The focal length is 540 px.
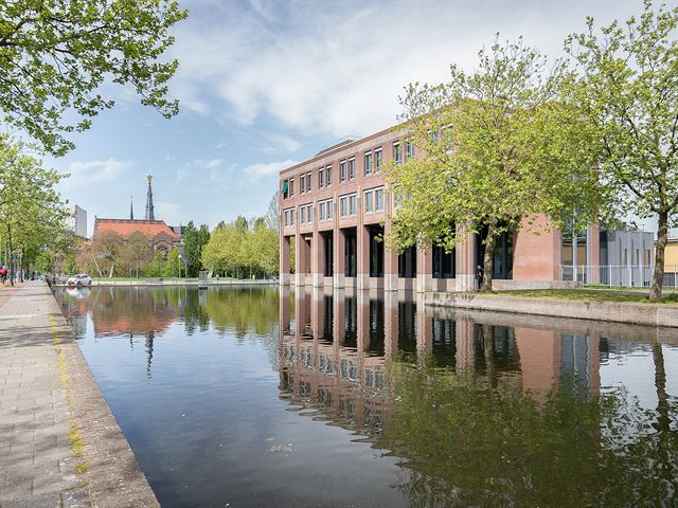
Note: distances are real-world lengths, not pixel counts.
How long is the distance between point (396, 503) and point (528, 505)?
1.20 metres

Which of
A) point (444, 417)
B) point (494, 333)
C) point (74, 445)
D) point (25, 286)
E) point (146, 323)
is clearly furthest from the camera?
point (25, 286)

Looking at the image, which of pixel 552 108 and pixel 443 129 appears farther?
pixel 443 129

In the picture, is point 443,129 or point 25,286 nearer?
point 443,129

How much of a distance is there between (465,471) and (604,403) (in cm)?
404

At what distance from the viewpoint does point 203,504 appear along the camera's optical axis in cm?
501

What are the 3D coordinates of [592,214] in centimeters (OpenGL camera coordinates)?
(1118, 175, -2387)

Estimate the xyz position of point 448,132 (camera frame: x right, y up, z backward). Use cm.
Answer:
(615, 681, -3046)

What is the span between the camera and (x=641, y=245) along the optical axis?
42.3 metres

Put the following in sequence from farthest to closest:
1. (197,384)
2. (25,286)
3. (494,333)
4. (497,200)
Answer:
(25,286) > (497,200) > (494,333) > (197,384)

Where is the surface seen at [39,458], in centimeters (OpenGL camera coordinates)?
(-291, -199, -529)

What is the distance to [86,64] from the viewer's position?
576 inches

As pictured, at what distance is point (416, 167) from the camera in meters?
30.1

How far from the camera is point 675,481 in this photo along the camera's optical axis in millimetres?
5484

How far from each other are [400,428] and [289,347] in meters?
7.68

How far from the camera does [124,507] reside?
4.21 m

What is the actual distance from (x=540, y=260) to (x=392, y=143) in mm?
17013

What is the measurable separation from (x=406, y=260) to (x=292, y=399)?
4358cm

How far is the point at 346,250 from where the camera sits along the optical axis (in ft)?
202

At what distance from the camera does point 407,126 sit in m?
33.0

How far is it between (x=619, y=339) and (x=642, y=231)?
30.8 metres

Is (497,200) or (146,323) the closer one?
(146,323)

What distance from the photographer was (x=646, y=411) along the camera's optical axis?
8145mm
